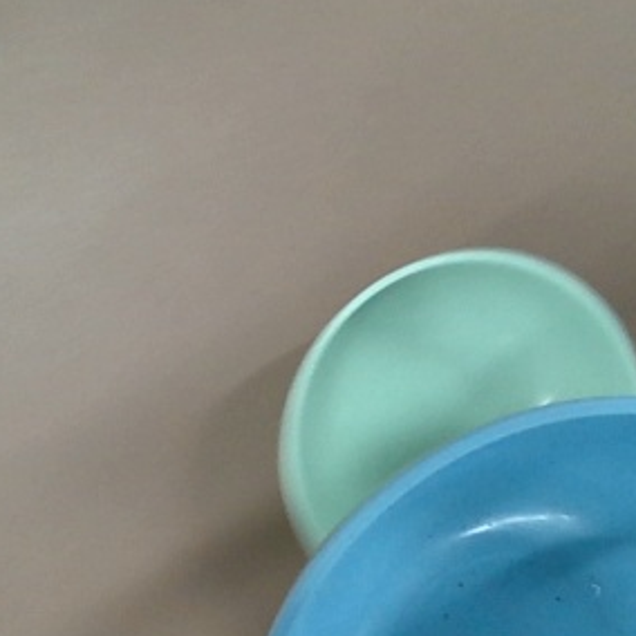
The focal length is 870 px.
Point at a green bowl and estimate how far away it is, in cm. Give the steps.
Position in the image: (466, 337)
Edge pixels: (280, 445), (596, 296)
Size in the image = √((596 - 280)² + (445 - 296)²) = 349 px
True size ≈ 12.4 cm
Distance = focal length × true size / size in the image = 870 × 12.4 / 349 = 30.9 cm
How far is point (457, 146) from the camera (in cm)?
34.6
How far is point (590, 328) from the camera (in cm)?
31.4
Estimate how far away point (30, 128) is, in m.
0.321
